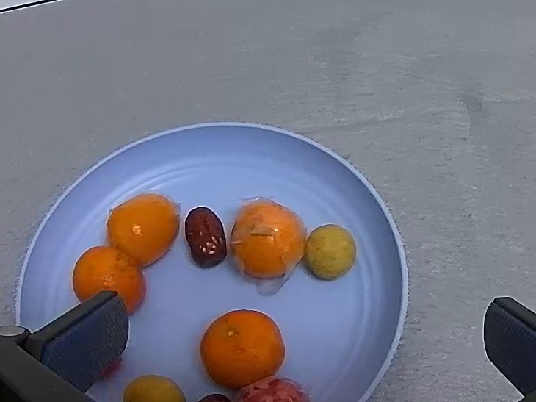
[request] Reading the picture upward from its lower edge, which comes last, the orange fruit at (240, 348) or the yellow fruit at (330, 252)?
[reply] The yellow fruit.
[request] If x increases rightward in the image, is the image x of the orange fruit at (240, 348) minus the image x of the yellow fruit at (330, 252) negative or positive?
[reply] Negative.
